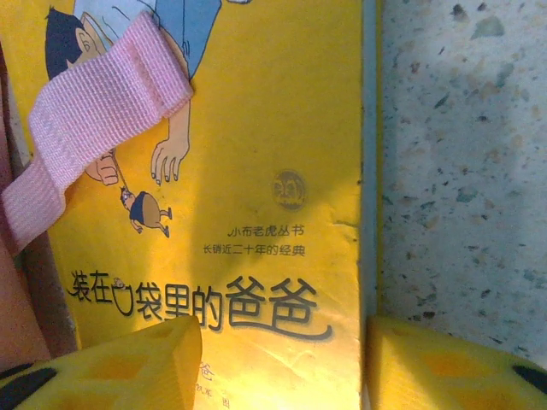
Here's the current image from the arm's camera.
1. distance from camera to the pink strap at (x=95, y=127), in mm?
The camera is 97 mm from the pink strap at (x=95, y=127).
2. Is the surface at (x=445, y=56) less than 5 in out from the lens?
yes
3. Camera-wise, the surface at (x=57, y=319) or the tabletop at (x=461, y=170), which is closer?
Looks like the tabletop at (x=461, y=170).
